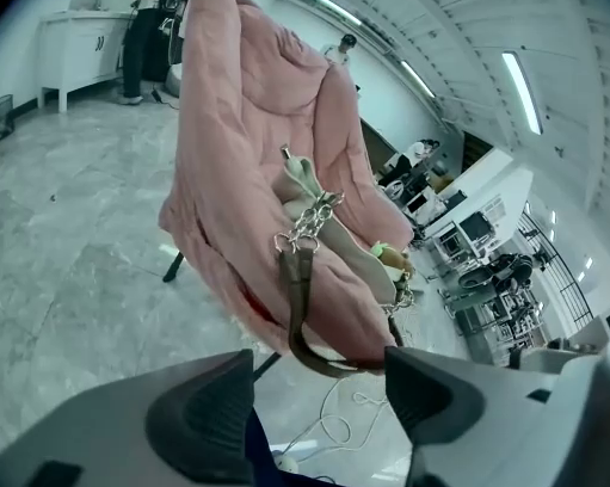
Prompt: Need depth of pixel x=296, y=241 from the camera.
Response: 19.9cm

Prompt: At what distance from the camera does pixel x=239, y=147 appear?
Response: 19.8cm

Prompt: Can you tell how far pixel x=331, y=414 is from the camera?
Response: 56.2cm

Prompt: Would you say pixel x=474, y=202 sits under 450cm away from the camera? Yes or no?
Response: Yes

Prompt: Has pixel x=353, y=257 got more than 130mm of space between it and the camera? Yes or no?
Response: Yes

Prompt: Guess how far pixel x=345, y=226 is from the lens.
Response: 64.2cm

